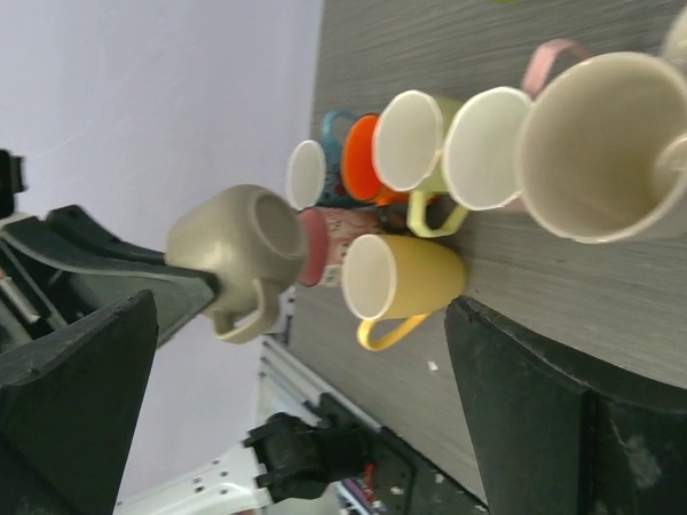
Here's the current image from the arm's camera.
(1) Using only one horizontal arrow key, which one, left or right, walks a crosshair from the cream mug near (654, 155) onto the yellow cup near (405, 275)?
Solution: left
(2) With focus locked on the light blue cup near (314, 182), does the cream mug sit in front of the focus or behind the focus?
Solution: in front of the focus
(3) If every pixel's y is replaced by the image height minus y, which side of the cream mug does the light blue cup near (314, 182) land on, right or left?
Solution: left
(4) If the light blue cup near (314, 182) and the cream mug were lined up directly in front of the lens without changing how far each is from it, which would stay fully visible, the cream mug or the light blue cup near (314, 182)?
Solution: the cream mug
